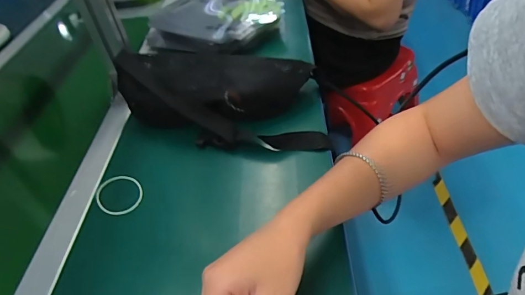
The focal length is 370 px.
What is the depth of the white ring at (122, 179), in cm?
44.6
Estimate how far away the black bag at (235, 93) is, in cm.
51.3
